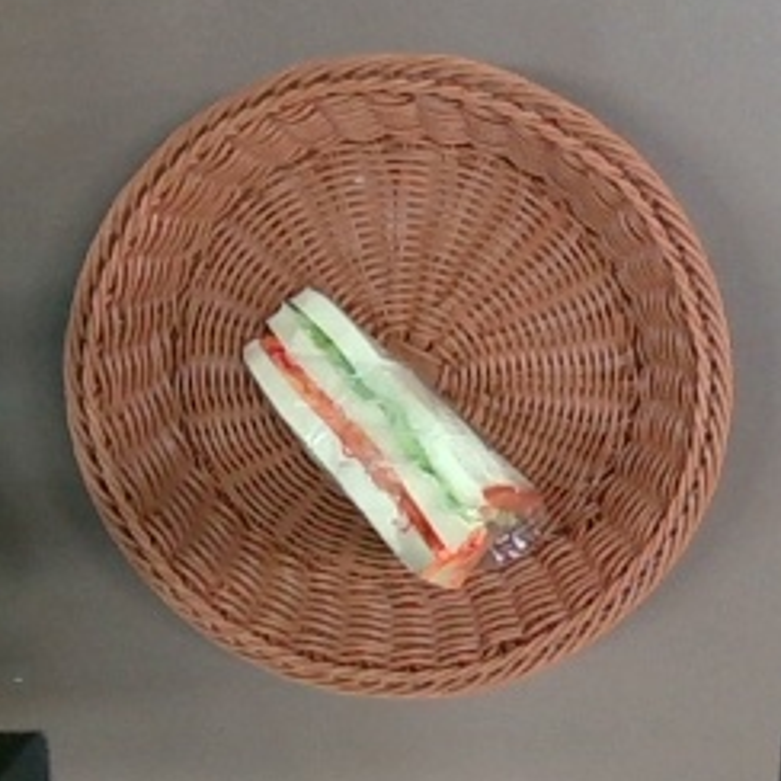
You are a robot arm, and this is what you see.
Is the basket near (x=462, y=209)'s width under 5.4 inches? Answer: No.
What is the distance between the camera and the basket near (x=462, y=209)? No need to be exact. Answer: The depth is 57 centimetres.
